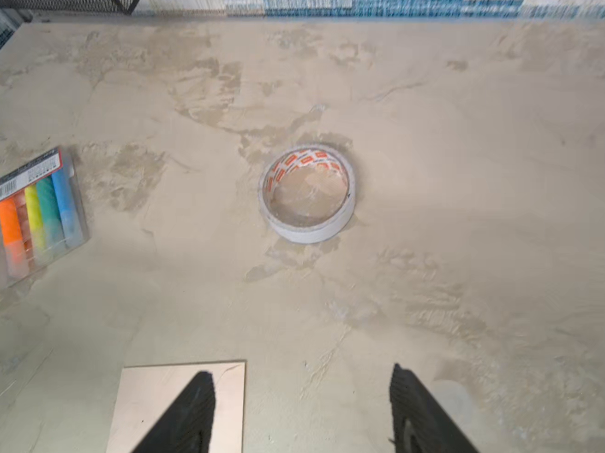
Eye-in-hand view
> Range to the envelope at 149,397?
Around 26.3 cm
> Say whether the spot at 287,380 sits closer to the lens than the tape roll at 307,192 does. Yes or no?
Yes
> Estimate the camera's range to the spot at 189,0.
Around 47.9 cm
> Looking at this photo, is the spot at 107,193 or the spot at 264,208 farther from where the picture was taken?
The spot at 107,193
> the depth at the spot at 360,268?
Around 27.5 cm
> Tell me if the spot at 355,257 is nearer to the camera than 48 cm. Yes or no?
Yes
